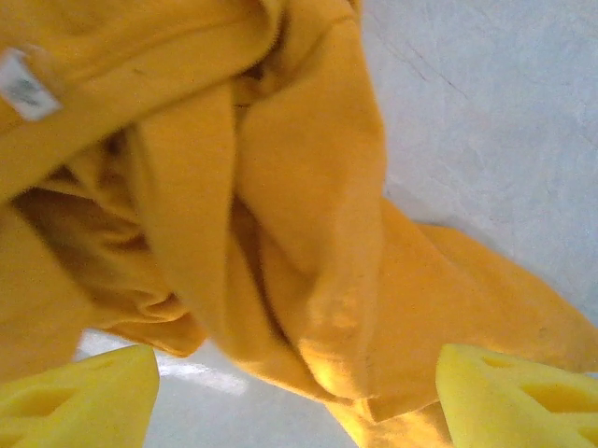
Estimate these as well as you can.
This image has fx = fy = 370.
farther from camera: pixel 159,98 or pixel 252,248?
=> pixel 252,248
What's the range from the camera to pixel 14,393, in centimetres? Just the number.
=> 6.8
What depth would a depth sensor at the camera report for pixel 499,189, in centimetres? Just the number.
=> 22.1
